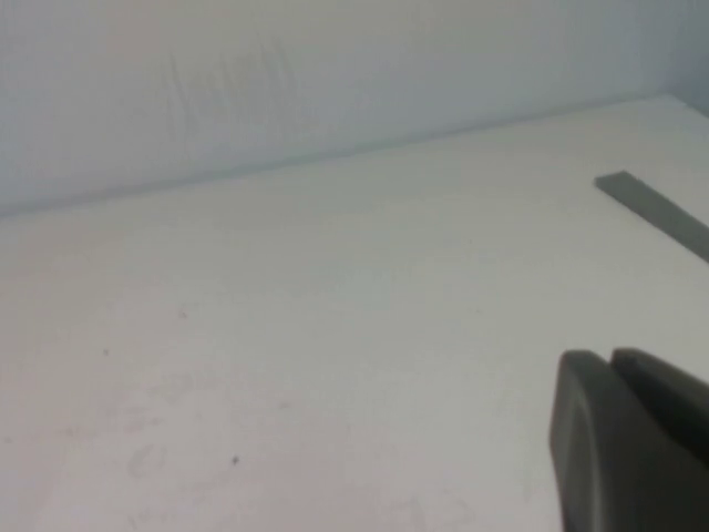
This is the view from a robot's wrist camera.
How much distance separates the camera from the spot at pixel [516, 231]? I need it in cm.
Close to 50.6 cm.
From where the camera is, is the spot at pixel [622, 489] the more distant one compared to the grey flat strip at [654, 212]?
No
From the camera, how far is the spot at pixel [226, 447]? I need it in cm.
Somewhere near 35.1 cm.
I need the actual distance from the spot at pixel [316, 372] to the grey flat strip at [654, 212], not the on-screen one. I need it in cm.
That's roughly 28.9 cm.
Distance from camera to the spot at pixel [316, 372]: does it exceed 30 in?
No
